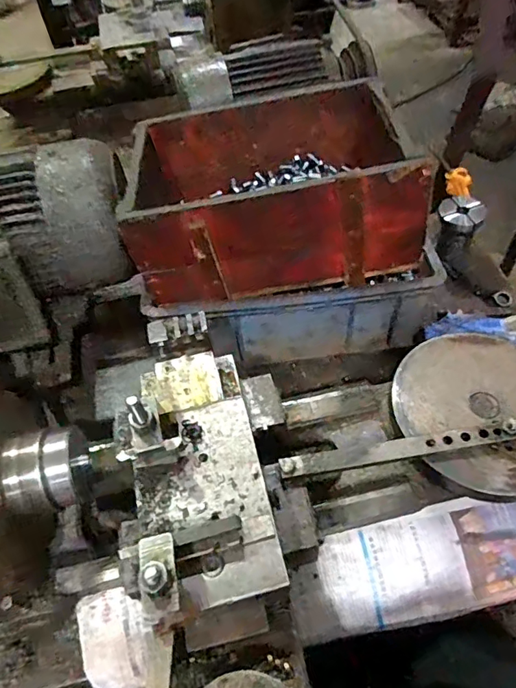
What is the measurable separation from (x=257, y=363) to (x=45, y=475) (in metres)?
0.386

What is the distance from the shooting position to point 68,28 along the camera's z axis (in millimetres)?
2390

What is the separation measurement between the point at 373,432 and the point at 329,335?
0.662 feet

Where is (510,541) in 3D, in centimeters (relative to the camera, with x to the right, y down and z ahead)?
(28.1, 22.0, 54.7)

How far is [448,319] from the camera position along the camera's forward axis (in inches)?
28.15

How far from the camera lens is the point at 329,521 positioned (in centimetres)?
48.3

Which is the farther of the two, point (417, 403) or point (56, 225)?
point (56, 225)

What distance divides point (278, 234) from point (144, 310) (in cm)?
19.8

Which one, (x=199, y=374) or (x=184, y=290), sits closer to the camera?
(x=199, y=374)

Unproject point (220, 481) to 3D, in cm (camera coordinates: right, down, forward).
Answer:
(-3.3, 12.1, 43.5)

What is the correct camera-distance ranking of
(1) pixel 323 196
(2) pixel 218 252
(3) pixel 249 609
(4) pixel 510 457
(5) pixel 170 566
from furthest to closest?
1. (2) pixel 218 252
2. (1) pixel 323 196
3. (4) pixel 510 457
4. (3) pixel 249 609
5. (5) pixel 170 566

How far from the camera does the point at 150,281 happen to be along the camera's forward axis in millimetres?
615

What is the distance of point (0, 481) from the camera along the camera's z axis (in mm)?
389

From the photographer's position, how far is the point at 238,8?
3.332 ft

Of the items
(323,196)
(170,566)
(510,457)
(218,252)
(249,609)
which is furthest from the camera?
(218,252)

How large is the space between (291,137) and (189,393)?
0.431 m

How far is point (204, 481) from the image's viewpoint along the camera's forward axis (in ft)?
1.431

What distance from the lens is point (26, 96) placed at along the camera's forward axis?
44.47 inches

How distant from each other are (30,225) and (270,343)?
0.348m

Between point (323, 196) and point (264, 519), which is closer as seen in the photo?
point (264, 519)

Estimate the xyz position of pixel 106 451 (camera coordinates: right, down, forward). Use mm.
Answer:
(-163, 116, 531)

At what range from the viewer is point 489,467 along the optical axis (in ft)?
1.578

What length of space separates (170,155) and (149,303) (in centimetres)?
23.3
